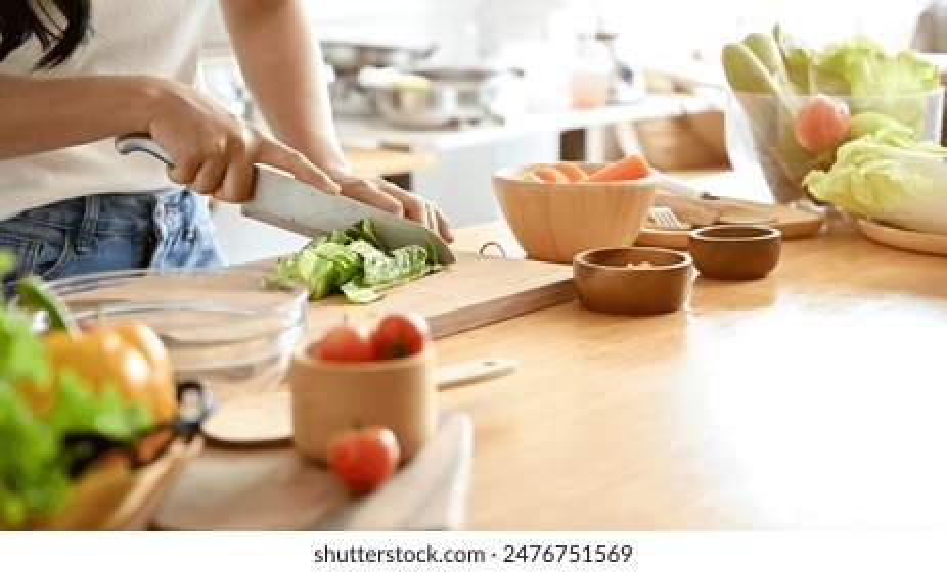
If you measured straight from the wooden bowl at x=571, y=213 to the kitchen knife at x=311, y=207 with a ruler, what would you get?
~0.25 m.
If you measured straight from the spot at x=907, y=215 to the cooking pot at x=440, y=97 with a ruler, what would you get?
~1.66 m.
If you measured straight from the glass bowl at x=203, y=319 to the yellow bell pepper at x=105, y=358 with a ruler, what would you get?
~0.23 m.
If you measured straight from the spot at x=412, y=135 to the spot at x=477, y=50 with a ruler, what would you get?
~0.96 m.
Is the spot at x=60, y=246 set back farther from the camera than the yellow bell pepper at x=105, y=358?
Yes.
